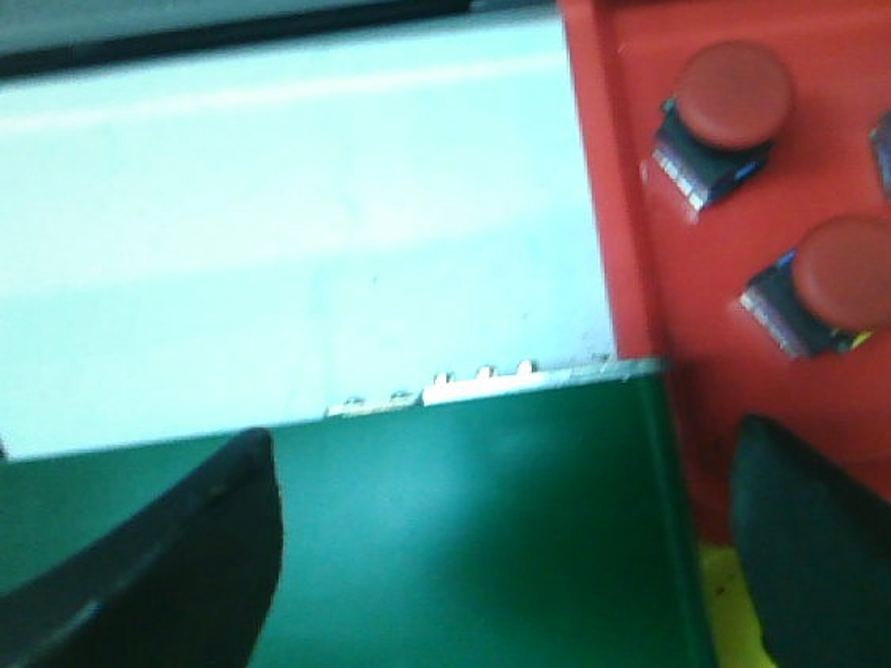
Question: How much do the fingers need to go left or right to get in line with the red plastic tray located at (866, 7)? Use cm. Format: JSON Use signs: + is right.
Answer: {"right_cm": 15.2}

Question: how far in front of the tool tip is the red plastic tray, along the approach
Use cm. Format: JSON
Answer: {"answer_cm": 25.8}

